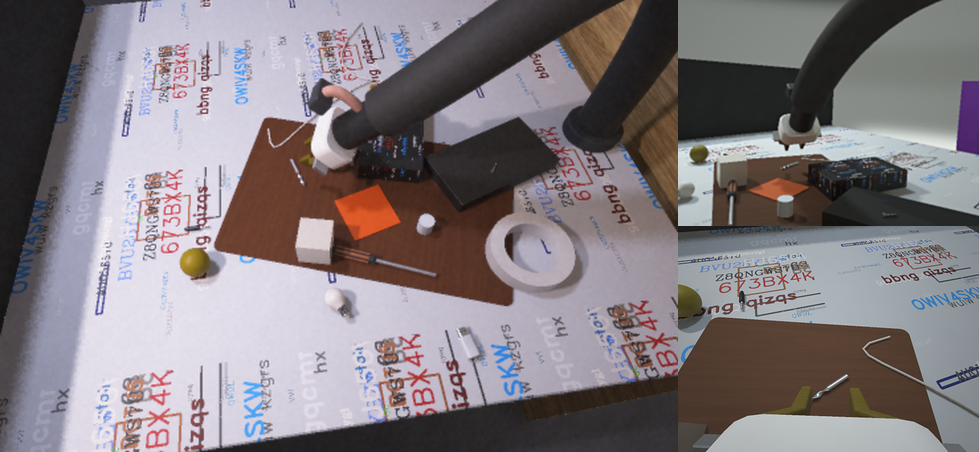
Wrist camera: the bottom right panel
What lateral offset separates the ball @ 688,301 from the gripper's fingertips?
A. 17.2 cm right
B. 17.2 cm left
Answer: B
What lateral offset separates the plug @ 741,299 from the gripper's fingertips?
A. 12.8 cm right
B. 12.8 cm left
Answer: B
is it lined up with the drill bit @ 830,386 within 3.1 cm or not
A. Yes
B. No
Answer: A
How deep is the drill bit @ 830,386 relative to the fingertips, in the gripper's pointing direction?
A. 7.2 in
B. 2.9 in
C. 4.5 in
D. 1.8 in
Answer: D
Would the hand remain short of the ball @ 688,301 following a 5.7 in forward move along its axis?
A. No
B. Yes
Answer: A
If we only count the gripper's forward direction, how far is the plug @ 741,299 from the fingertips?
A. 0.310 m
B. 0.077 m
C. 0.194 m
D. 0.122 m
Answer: D
